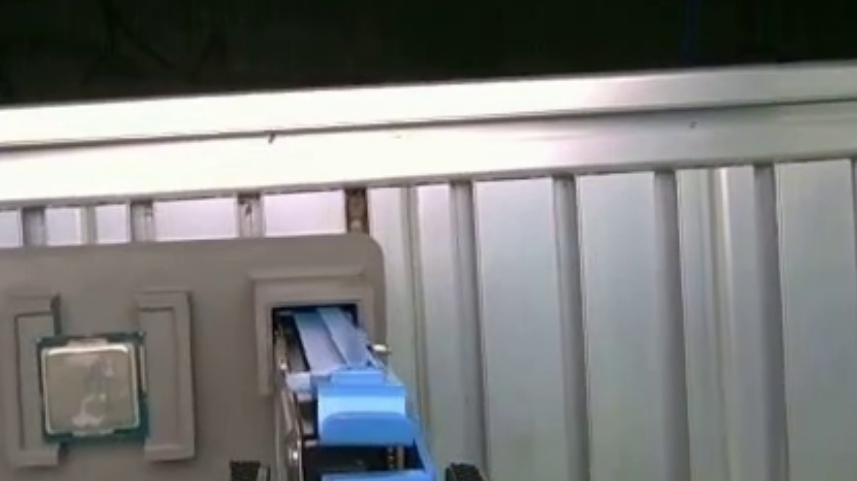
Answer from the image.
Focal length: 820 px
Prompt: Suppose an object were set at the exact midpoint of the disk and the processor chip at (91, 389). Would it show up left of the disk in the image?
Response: yes

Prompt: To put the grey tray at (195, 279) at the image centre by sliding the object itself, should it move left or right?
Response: right

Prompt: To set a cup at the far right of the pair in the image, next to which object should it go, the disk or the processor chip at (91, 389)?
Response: the disk

